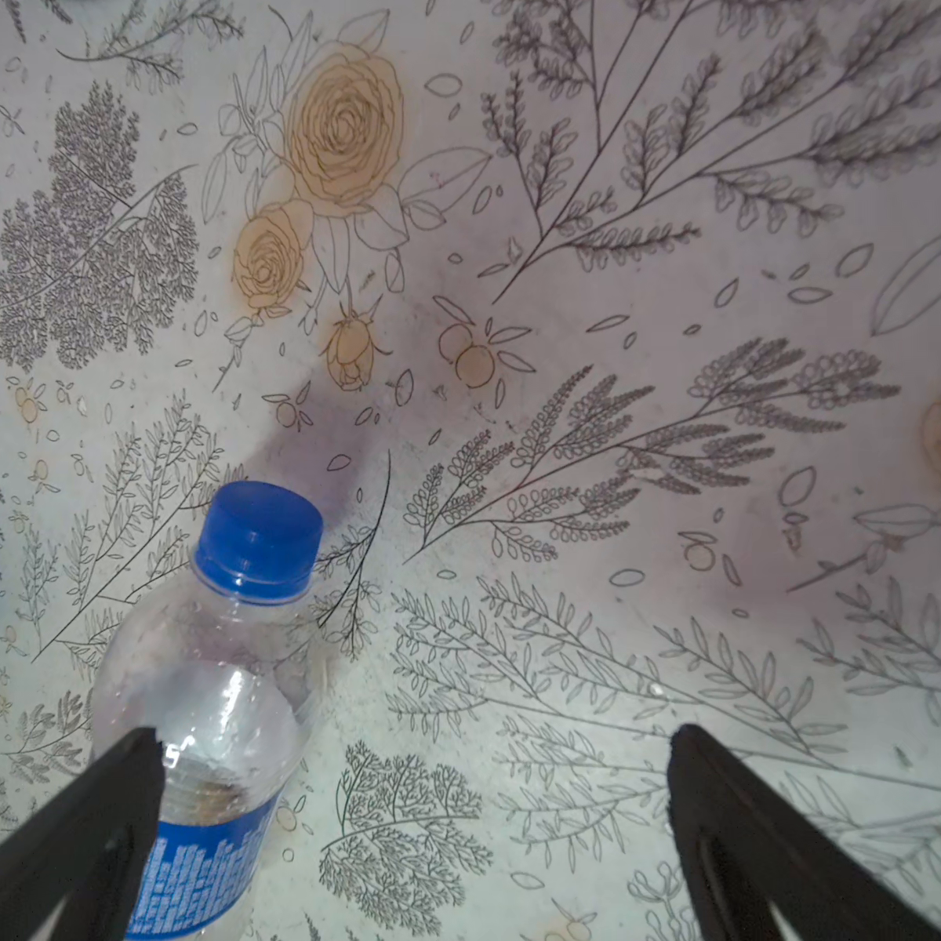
In a left-right flipped copy of this image, is the gripper to the right or left of the blue-labelled bottle seen at (214, 668)?
left
Does the blue-labelled bottle seen at (214, 668) come after or before the image centre in a right-to-left scan?
after
